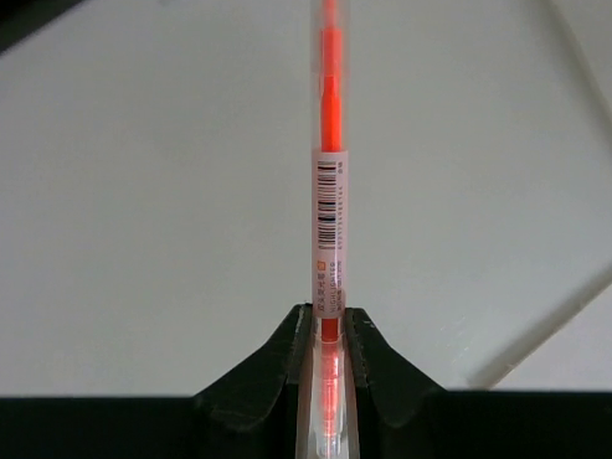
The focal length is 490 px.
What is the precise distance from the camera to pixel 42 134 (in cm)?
37.1

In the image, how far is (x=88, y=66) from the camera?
36.6 centimetres

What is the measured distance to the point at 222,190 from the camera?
387 mm

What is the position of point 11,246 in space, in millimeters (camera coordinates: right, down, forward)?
(-226, 13, 382)

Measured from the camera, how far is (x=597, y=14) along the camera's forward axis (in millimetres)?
346

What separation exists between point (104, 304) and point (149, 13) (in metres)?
0.225

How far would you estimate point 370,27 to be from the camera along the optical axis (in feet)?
1.233

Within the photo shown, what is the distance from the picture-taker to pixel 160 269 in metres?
0.393

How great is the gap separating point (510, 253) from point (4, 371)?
0.428 metres

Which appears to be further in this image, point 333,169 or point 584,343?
point 584,343

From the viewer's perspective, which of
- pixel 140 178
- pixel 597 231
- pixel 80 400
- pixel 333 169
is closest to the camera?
pixel 80 400

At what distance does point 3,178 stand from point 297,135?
0.223 meters

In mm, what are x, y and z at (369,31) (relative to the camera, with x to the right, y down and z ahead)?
(49, -152, 376)

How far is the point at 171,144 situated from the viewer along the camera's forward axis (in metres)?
0.379

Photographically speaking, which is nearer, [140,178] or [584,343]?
[140,178]

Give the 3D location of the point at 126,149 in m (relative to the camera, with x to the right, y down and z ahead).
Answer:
(-0.136, -0.061, 0.377)

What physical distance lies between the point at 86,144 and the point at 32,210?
66 millimetres

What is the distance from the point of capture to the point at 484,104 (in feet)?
1.281

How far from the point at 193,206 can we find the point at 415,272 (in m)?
0.189

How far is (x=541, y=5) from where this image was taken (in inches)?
14.98

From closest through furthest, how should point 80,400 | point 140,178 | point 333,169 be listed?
point 80,400 → point 333,169 → point 140,178

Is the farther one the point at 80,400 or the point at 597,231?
the point at 597,231

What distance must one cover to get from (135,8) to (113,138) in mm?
96
